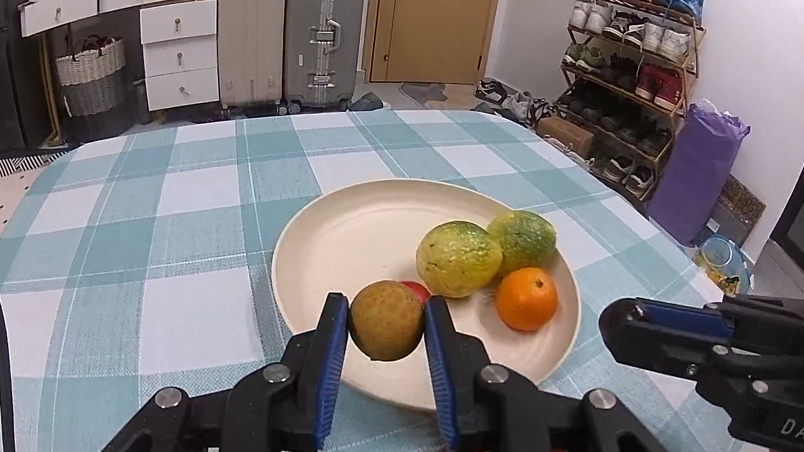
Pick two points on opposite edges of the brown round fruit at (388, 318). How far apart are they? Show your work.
Physical size ≈ 2.8 cm
Edge pixels: (386, 362), (391, 279)
Size in pixels = √((391 − 386)² + (362 − 279)²) = 83 px
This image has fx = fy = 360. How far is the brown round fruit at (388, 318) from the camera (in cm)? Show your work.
Depth = focal length × physical size ÷ size in pixels = 360 × 2.8 ÷ 83 = 12.1 cm
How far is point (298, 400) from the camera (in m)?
0.072
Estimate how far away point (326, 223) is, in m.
0.302
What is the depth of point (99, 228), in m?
0.275
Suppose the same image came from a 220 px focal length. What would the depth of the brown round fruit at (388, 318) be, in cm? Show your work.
Depth = focal length × physical size ÷ size in pixels = 220 × 2.8 ÷ 83 = 7.4 cm
